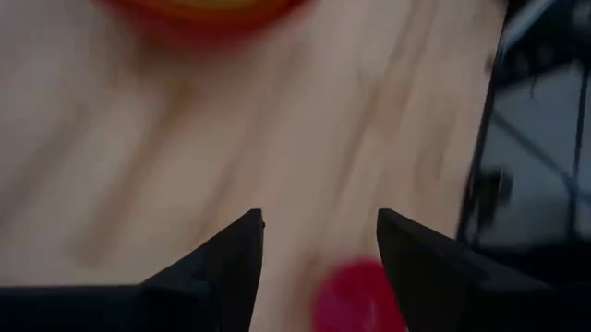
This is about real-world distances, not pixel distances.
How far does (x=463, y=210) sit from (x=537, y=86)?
0.884ft

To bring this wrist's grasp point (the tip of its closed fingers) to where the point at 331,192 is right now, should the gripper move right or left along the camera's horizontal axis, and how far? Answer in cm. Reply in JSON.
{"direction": "right", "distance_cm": 3.2}

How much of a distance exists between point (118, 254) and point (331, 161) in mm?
255

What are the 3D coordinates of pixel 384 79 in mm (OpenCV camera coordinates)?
(131, -135, 451)

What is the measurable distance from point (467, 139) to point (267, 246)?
1.273ft

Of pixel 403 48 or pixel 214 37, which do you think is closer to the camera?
pixel 214 37

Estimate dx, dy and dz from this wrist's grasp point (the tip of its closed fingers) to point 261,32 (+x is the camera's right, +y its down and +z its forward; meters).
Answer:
(-0.042, -0.141, 0.156)

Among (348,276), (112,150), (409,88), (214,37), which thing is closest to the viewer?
(214,37)

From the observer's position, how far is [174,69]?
1.074 feet

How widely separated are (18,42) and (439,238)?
379 millimetres

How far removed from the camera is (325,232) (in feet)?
1.205

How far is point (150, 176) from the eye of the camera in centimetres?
29.8

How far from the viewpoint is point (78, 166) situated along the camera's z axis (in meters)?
0.276

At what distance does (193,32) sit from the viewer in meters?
0.235

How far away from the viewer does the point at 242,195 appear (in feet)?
1.095

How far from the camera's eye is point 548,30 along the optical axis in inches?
21.04

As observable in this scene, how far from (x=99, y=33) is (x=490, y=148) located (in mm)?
567

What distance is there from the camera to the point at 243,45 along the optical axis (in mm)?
367

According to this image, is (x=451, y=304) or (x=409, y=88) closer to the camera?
(x=451, y=304)

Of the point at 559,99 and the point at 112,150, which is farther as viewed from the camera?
the point at 559,99

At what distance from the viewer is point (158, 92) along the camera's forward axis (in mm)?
316

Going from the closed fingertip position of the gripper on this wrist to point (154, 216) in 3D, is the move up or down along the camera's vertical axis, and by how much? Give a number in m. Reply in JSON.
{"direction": "down", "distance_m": 0.028}

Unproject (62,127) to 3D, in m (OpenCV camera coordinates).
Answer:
(-0.219, -0.039, 0.276)

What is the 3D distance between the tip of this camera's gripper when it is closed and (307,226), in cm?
25.4

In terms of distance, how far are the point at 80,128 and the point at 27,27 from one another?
0.349 feet

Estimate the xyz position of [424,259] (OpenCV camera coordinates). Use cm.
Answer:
(3.1, 2.3, 7.4)

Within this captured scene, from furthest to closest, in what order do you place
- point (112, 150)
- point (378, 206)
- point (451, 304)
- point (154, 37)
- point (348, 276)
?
point (378, 206) → point (348, 276) → point (154, 37) → point (112, 150) → point (451, 304)
